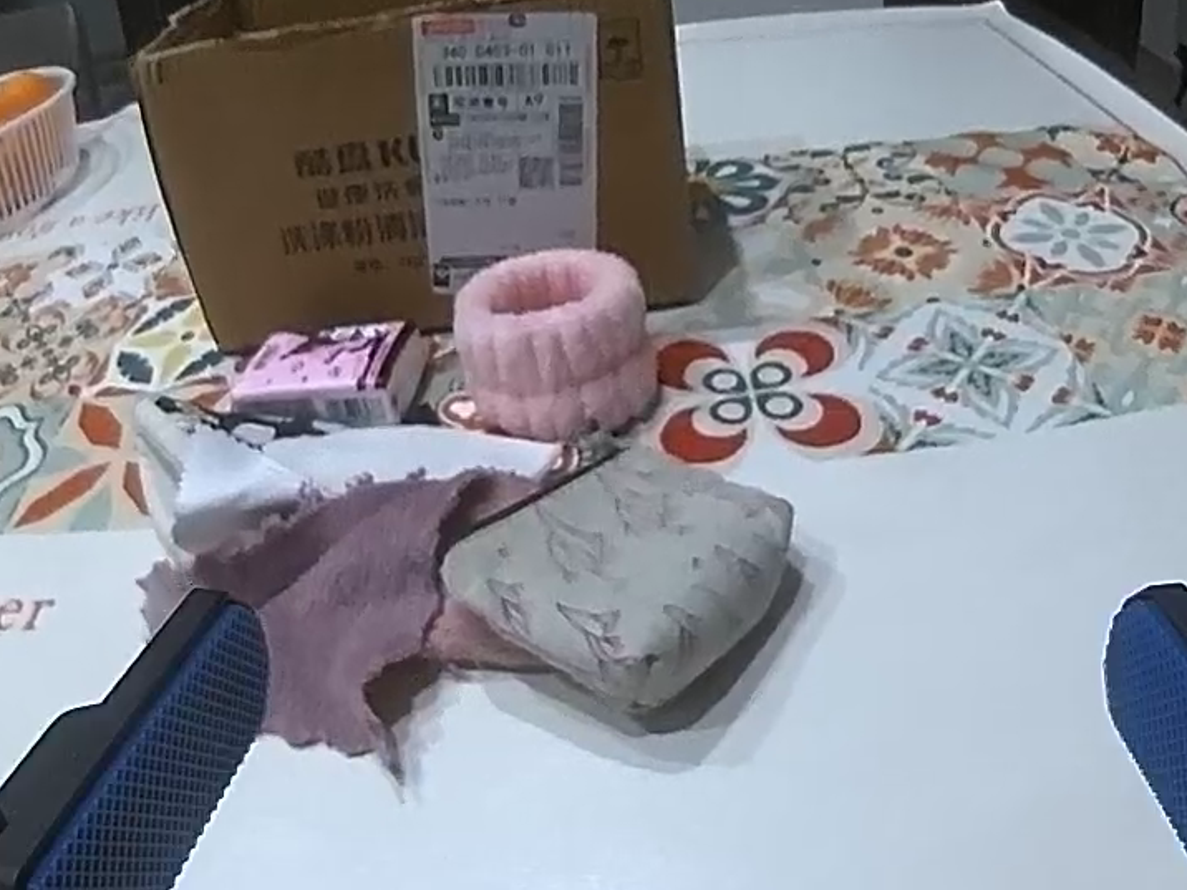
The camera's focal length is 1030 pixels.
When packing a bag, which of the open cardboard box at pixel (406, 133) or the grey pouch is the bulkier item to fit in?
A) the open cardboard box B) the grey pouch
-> A
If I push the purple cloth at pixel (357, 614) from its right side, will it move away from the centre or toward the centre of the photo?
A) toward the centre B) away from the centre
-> B
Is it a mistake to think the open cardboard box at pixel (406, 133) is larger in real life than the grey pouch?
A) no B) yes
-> A
